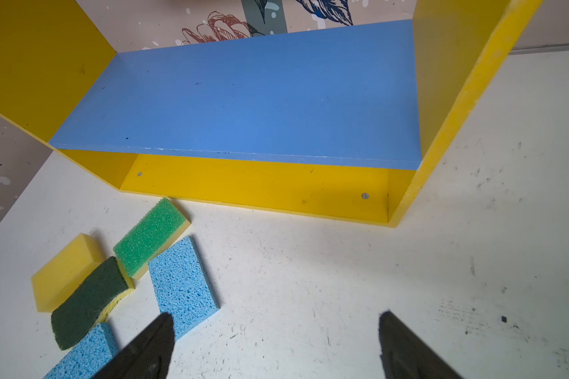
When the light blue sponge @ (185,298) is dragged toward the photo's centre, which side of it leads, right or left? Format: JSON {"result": "right"}
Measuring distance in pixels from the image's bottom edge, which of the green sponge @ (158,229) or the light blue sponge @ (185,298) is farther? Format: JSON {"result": "the green sponge"}
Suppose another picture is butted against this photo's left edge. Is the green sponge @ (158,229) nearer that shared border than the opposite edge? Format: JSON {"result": "yes"}
